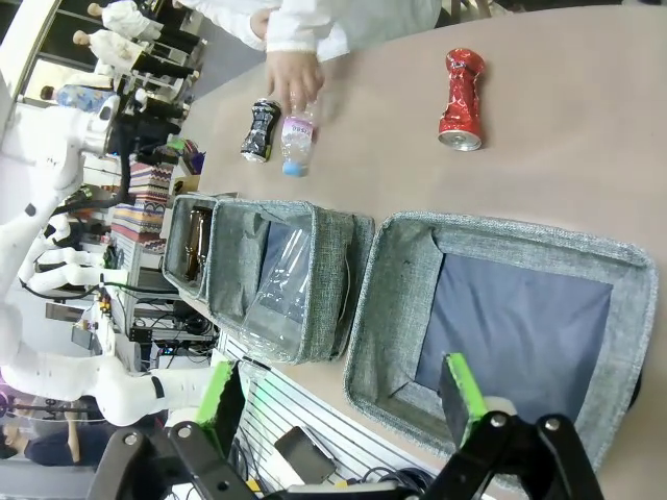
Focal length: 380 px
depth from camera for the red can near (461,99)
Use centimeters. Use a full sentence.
The red can near (461,99) has a depth from the camera of 40.1 centimeters.
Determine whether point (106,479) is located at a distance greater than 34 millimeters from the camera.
Yes.
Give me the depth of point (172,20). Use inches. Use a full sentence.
The depth of point (172,20) is 164.1 inches.
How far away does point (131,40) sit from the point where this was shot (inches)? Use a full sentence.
The camera is separated from point (131,40) by 139.4 inches.
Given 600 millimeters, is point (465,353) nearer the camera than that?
Yes.
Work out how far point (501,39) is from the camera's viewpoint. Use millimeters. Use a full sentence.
The distance from the camera to point (501,39) is 406 millimeters.
